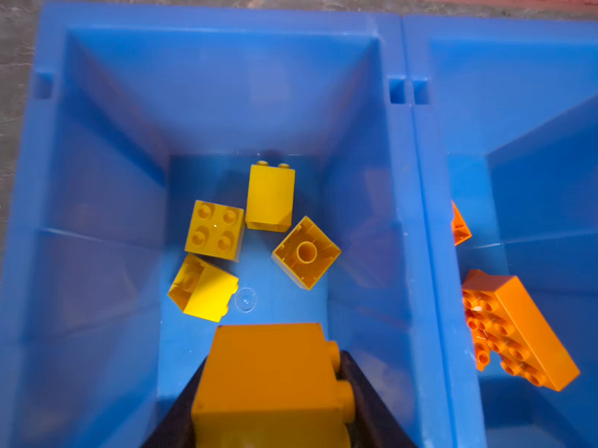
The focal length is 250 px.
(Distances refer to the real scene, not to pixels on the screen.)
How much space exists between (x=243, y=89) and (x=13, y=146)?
0.21 m

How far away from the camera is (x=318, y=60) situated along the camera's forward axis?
0.396 ft

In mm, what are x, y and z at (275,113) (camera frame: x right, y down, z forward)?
(-15, -64, 155)

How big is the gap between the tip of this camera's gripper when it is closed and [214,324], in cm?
10.6

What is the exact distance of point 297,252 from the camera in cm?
15.5

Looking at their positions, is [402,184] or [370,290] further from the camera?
[370,290]

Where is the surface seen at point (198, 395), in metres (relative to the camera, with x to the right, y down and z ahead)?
(-0.028, 0.044, 0.067)

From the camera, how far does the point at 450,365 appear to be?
0.308ft

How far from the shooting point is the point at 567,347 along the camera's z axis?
186 mm

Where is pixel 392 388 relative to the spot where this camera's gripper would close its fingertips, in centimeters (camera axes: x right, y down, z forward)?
(4.7, 1.2, 1.3)

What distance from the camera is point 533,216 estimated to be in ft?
0.67

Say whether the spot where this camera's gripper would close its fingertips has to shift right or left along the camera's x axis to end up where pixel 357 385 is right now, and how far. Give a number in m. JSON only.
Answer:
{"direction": "right", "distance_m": 0.026}

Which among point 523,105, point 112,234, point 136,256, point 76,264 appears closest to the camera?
point 76,264

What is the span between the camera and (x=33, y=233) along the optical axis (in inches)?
3.15

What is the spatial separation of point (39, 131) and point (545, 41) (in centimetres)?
21.9

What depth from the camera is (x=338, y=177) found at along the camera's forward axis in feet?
0.55

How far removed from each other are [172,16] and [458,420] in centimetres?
18.0

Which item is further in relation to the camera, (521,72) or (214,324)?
(214,324)

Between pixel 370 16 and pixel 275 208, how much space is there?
0.11 metres

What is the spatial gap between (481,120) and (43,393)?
26.5 centimetres

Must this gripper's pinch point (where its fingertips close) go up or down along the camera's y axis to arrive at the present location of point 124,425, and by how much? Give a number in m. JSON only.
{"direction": "down", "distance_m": 0.051}

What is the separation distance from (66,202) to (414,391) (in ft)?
0.48

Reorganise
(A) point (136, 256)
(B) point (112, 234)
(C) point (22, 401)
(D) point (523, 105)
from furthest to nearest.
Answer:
(D) point (523, 105), (A) point (136, 256), (B) point (112, 234), (C) point (22, 401)

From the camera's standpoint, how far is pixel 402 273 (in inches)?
3.92

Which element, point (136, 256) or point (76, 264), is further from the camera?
point (136, 256)

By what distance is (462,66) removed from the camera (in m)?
0.13

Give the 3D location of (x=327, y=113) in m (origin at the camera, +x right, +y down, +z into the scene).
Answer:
(0.017, -0.064, 0.157)
